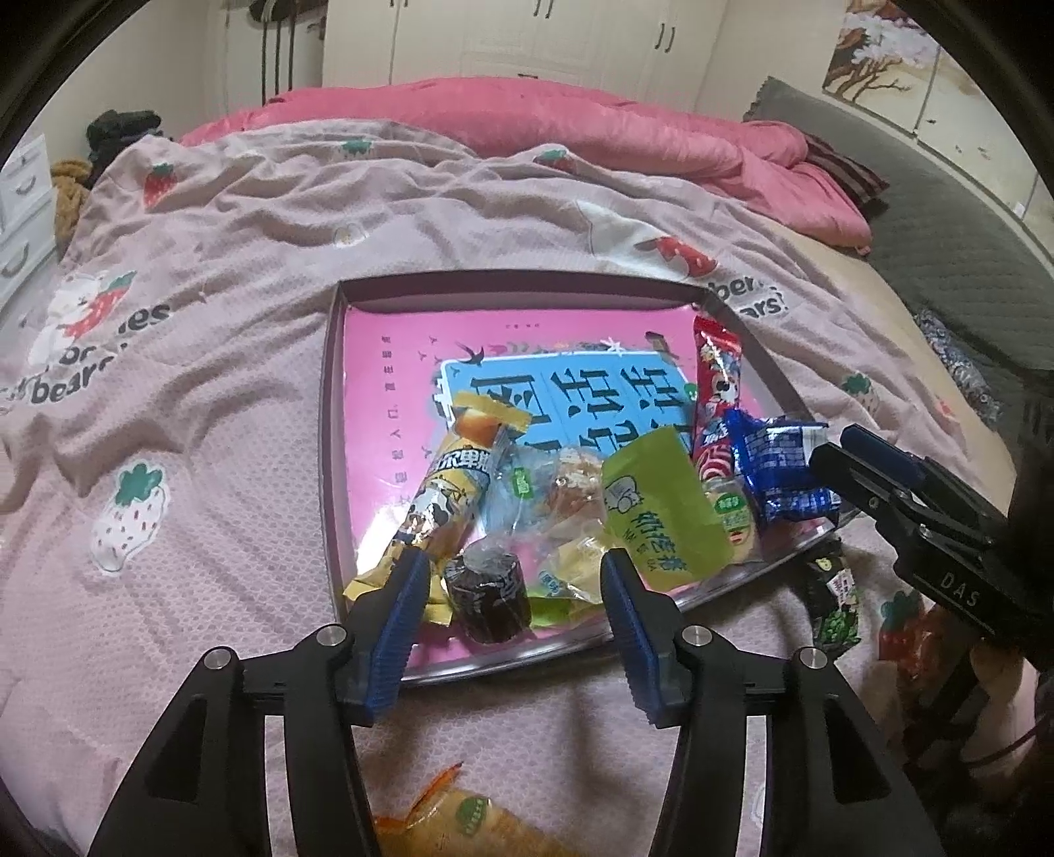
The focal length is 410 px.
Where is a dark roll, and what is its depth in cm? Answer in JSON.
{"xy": [488, 587], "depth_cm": 13.0}
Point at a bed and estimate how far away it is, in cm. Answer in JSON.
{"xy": [198, 396], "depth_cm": 17.8}
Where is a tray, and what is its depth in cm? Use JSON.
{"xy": [333, 422], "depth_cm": 17.7}
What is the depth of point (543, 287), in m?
0.27
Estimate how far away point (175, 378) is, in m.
0.17
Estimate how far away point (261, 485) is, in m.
0.17
